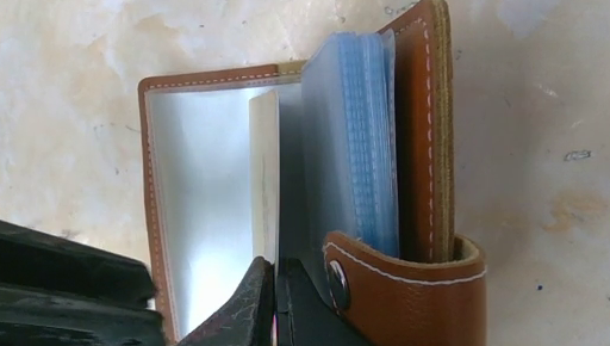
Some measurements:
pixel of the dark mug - not in view
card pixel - [263, 170]
